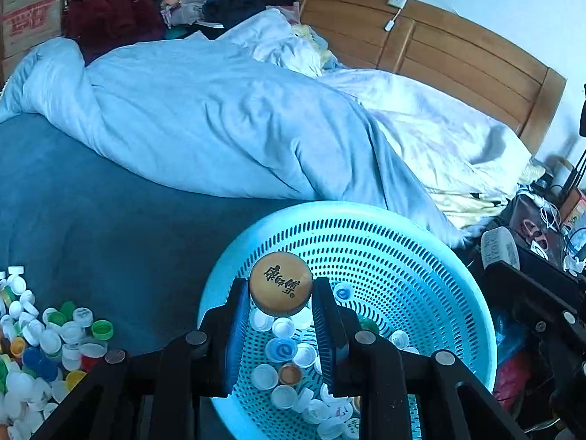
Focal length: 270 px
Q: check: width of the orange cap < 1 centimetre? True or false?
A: false
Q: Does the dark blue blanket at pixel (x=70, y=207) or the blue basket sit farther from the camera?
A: dark blue blanket
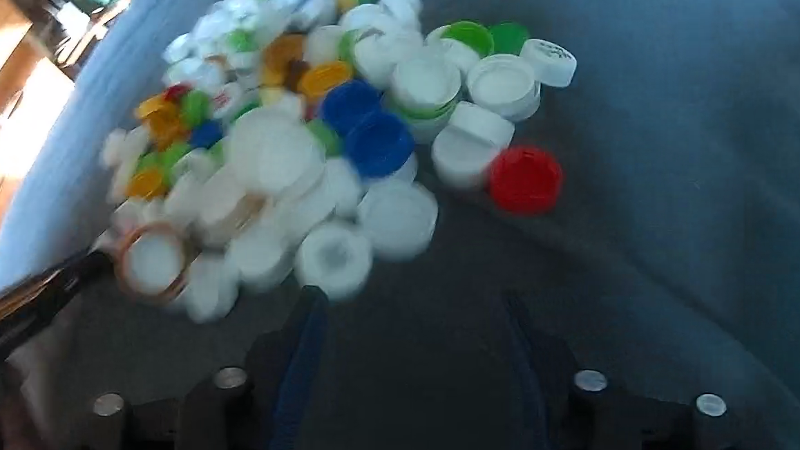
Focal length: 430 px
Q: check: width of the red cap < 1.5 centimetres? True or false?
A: false
